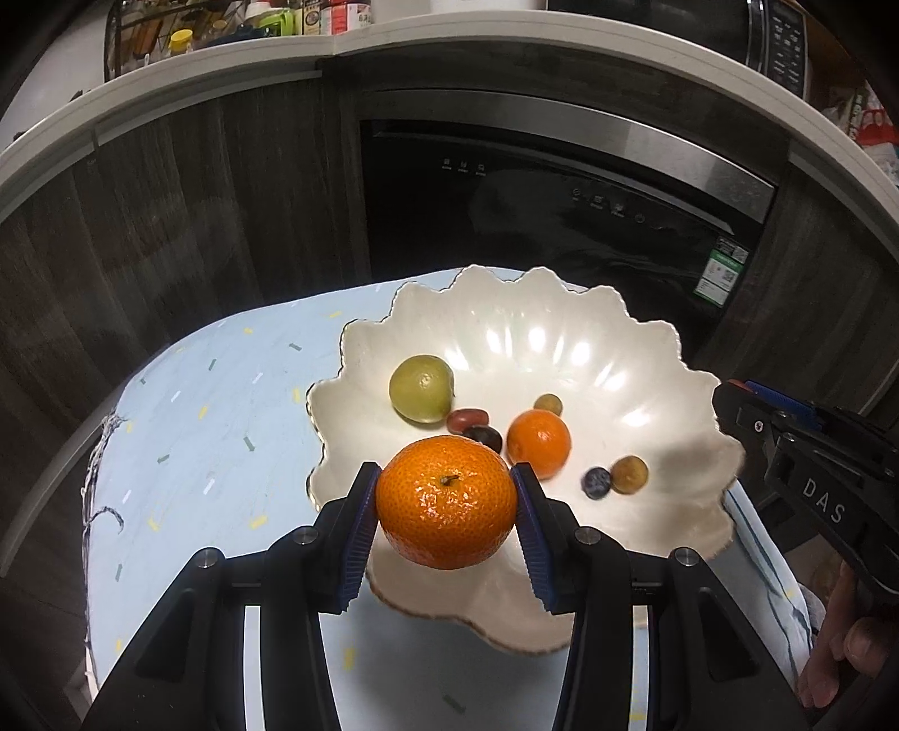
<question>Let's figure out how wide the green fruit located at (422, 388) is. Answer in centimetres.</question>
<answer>4.4 centimetres</answer>
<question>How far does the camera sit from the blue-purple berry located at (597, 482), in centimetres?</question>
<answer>20.7 centimetres</answer>
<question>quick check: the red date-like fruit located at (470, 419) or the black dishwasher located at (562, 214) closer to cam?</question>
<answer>The red date-like fruit</answer>
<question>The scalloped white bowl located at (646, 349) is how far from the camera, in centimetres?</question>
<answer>25.1 centimetres</answer>
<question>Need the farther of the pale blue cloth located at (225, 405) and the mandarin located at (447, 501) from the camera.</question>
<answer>The pale blue cloth</answer>
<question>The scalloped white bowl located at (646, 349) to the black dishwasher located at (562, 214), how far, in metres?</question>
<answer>0.230 metres</answer>
